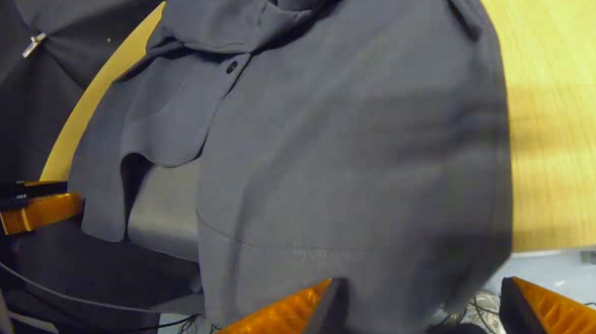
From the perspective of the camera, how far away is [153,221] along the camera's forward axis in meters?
0.247

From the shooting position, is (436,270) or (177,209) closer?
(436,270)

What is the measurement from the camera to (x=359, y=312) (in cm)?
13.6

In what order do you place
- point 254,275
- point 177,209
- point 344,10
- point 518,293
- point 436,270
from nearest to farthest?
point 518,293 → point 436,270 → point 254,275 → point 177,209 → point 344,10

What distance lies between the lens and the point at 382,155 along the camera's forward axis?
167 millimetres

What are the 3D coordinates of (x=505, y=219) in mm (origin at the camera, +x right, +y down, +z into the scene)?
(88, 28, 119)

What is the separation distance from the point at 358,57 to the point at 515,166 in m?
0.141

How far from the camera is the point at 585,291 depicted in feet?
1.780

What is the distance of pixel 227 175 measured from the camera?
21.2 centimetres

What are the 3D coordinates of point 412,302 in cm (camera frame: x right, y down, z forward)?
(4.6, 7.0, 12.8)

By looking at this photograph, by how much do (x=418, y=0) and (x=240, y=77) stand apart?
0.170 m

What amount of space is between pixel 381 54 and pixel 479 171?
0.123m

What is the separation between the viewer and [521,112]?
0.464ft

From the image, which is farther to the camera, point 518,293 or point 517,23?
point 517,23

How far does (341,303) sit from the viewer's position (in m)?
0.131

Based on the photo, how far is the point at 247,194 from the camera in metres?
0.196

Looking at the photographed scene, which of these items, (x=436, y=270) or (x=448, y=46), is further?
(x=448, y=46)

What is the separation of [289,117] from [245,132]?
0.115ft

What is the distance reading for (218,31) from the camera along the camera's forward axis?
0.962ft

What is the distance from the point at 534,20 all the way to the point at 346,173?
0.188 m

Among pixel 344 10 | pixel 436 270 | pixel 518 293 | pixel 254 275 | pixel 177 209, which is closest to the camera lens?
pixel 518 293

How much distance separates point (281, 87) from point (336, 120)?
0.067m

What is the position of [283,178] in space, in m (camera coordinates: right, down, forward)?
(-0.009, 0.008, 0.190)
